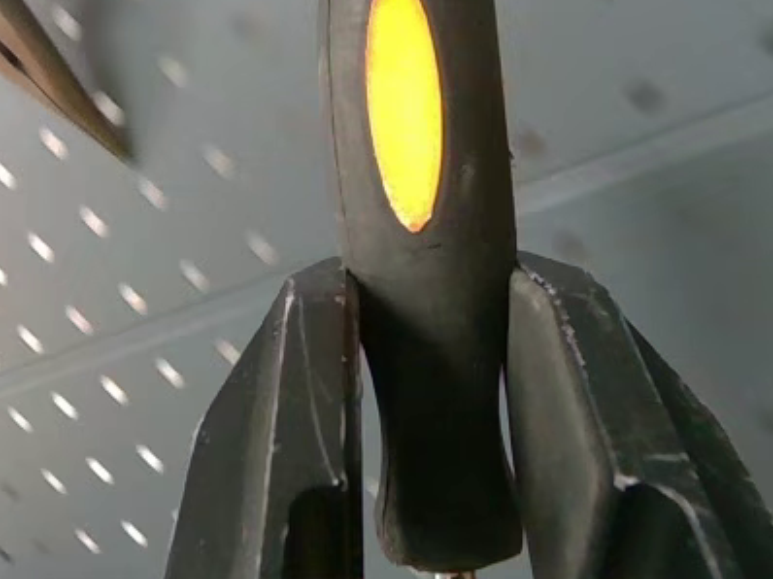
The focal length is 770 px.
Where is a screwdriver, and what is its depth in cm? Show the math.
Location: (406, 6)
Edge pixels: (345, 266), (515, 247)
Span in the image = √((515 - 345)² + (266 - 247)²) = 171 px
True span ≈ 2.0 cm
Depth = focal length × true span / span in the image = 770 × 2.0 / 171 = 9.0 cm
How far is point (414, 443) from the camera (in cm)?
9.1
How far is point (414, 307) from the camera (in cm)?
8.8
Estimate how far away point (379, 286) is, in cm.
9.0
